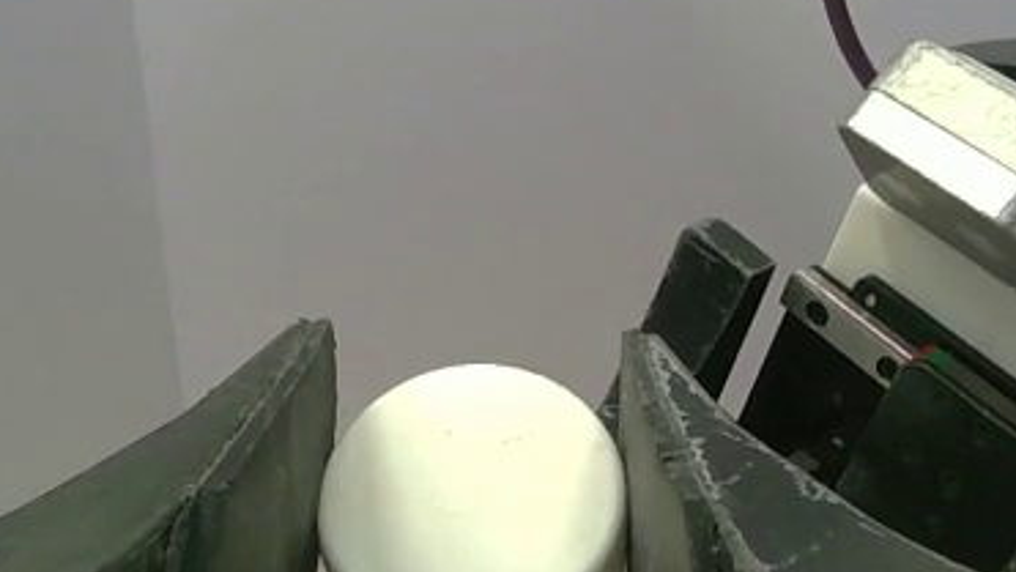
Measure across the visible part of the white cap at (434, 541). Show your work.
Real size ≈ 3.5 cm
Edges: (321, 544), (622, 537)
Size in pixels = √((622 - 321)² + (544 - 537)²) = 301 px
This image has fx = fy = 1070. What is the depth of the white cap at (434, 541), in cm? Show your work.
Distance from the camera = focal length × real size / size in pixels = 1070 × 3.5 / 301 = 12.4 cm
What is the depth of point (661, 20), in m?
0.73
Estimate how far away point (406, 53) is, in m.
0.81
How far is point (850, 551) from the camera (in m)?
0.08
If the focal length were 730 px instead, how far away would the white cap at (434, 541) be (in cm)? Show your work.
Distance from the camera = focal length × real size / size in pixels = 730 × 3.5 / 301 = 8.5 cm
